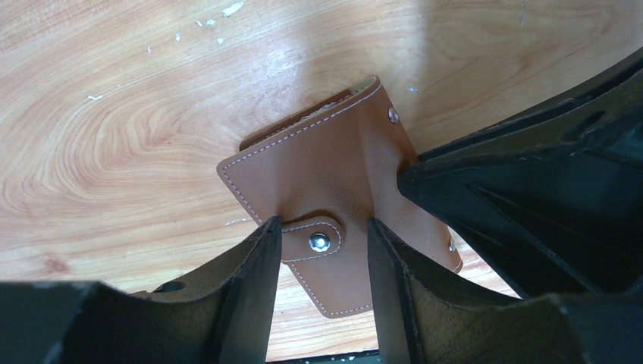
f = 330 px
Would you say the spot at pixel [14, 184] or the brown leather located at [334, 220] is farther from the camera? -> That's the spot at pixel [14, 184].
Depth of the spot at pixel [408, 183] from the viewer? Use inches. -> Estimated at 5.3 in.
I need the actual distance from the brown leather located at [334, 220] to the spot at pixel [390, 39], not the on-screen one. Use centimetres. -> Around 7.9 cm, point to point.
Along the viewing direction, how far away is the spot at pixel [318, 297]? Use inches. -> Roughly 6.9 in from the viewpoint.
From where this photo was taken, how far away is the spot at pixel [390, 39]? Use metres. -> Looks like 0.128 m.
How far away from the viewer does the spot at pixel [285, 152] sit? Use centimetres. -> Around 13.7 cm.
